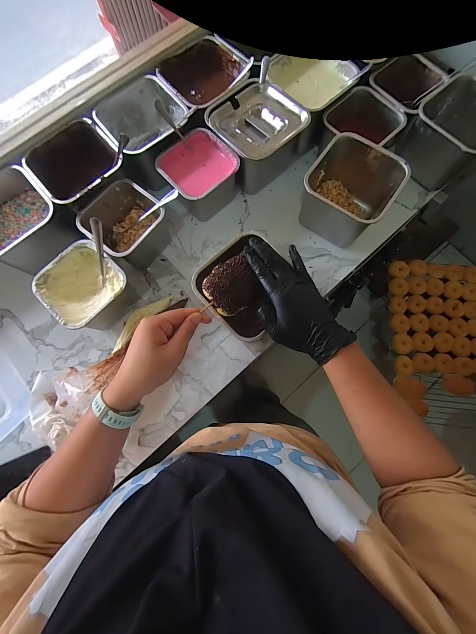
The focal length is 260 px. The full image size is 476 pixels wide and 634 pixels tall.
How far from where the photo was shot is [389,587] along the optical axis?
0.14 m

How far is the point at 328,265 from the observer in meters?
0.50

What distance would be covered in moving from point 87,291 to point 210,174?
0.969 ft

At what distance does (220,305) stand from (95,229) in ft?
0.77

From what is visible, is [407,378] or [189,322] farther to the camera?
[407,378]

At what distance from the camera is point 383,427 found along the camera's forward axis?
11.49 inches

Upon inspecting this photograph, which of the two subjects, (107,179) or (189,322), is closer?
(189,322)

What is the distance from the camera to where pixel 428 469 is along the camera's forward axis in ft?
0.88

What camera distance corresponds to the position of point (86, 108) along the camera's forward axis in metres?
0.47

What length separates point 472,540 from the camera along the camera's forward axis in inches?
7.71

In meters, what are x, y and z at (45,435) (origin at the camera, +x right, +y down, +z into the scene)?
(-0.306, 0.188, 0.422)

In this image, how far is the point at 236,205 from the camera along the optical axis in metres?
0.54

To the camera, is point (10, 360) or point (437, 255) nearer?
point (10, 360)

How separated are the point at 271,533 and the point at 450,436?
1460mm

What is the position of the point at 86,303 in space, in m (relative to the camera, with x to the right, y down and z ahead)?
(-0.254, -0.023, 0.444)

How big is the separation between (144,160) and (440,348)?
1122 millimetres

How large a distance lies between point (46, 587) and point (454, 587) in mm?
258

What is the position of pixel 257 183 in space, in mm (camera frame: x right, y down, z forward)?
(38, -262, 518)

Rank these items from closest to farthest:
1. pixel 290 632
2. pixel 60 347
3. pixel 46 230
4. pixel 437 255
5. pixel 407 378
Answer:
pixel 290 632
pixel 46 230
pixel 60 347
pixel 407 378
pixel 437 255

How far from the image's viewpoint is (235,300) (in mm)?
336

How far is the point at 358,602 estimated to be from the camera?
13.4 cm

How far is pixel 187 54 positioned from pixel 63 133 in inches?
10.94

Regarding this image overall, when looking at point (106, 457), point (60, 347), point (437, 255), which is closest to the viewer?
point (106, 457)
